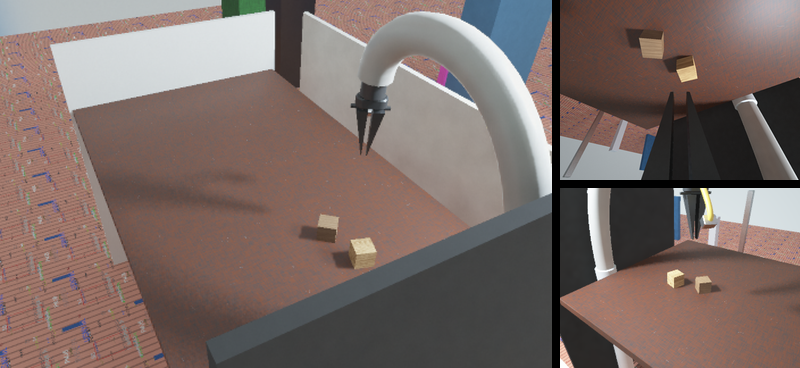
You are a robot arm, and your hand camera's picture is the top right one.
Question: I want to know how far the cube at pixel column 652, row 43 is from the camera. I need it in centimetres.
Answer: Approximately 24.1cm.

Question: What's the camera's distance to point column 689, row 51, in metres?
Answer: Approximately 0.306m.

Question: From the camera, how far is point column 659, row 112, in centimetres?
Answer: Approximately 55.6cm.

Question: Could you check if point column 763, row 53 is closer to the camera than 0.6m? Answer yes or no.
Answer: Yes.

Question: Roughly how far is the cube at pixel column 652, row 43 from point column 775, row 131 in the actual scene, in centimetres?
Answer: Approximately 55.0cm.

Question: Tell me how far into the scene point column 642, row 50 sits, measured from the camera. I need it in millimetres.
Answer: Approximately 252mm.

